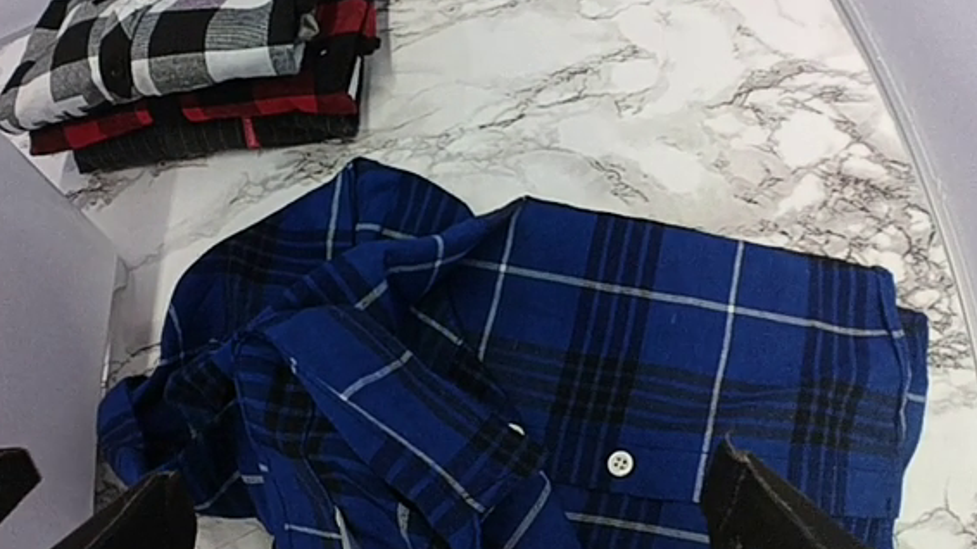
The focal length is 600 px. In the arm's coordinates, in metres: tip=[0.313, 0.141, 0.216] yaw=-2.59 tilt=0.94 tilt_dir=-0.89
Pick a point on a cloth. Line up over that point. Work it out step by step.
Cloth: pixel (466, 413)
Spot straight below the gripper: (484, 502)
Gap right in the picture ≈ -0.009 m
Gap up in the picture ≈ 0.035 m
Picture right, in the arm's axes = (cos(yaw), sin(yaw)) = (cos(-2.59), sin(-2.59)) = (-0.852, -0.524)
Picture up, in the arm's axes = (-sin(yaw), cos(yaw)) = (0.524, -0.852)
Move = gap right · picture right + gap up · picture up = -0.009 · (-0.852, -0.524) + 0.035 · (0.524, -0.852) = (0.026, -0.025) m
Goal = tip + move = (0.313, 0.141) + (0.026, -0.025) = (0.339, 0.116) m
Distance to move = √(0.026² + (-0.025)²) = 0.036 m
Lined up before the move (within 0.02 m)? 0.036 ≥ 0.02, so no
